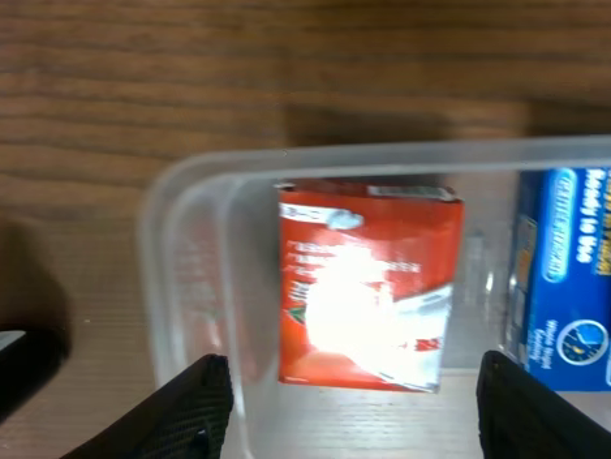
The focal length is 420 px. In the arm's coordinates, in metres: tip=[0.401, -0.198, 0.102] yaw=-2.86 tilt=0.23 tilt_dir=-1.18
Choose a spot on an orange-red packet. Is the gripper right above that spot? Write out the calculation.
Orange-red packet: pixel (370, 235)
Where the gripper would land: (345, 272)
Gap right in the image ≈ 0.010 m
Gap up in the image ≈ 0.015 m
Image right, in the arm's axes = (cos(yaw), sin(yaw)) = (cos(-2.86), sin(-2.86)) = (-0.961, -0.278)
Image up, in the arm's axes = (-sin(yaw), cos(yaw)) = (0.278, -0.961)
Move = gap right × image right + gap up × image up = 0.010 × (-0.961, -0.278) + 0.015 × (0.278, -0.961) = (-0.005, -0.017) m
Target = tip + move = (0.401, -0.198) + (-0.005, -0.017) = (0.396, -0.215) m
Distance to move = √((-0.005)² + (-0.017)²) = 0.018 m
Lined up (within 0.02 m)? 0.018 < 0.02, so yes
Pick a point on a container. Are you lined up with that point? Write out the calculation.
Container: pixel (207, 222)
Where the gripper would land: (345, 272)
Gap right in the image ≈ -0.066 m
Gap up in the image ≈ 0.009 m
Image right, in the arm's axes = (cos(yaw), sin(yaw)) = (cos(-2.86), sin(-2.86)) = (-0.961, -0.278)
Image up, in the arm's axes = (-sin(yaw), cos(yaw)) = (0.278, -0.961)
Move = gap right × image right + gap up × image up = -0.066 × (-0.961, -0.278) + 0.009 × (0.278, -0.961) = (0.066, 0.010) m
Target = tip + move = (0.401, -0.198) + (0.066, 0.010) = (0.467, -0.188) m
Distance to move = √(0.066² + 0.010²) = 0.067 m
Lined up (within 0.02 m)? 0.067 ≥ 0.02, so no
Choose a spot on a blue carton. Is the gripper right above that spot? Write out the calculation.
Blue carton: pixel (593, 209)
Where the gripper would land: (345, 272)
Gap right in the image ≈ 0.095 m
Gap up in the image ≈ 0.026 m
Image right, in the arm's axes = (cos(yaw), sin(yaw)) = (cos(-2.86), sin(-2.86)) = (-0.961, -0.278)
Image up, in the arm's axes = (-sin(yaw), cos(yaw)) = (0.278, -0.961)
Move = gap right × image right + gap up × image up = 0.095 × (-0.961, -0.278) + 0.026 × (0.278, -0.961) = (-0.084, -0.051) m
Target = tip + move = (0.401, -0.198) + (-0.084, -0.051) = (0.317, -0.249) m
Distance to move = √((-0.084)² + (-0.051)²) = 0.098 m
Lined up (within 0.02 m)? 0.098 ≥ 0.02, so no
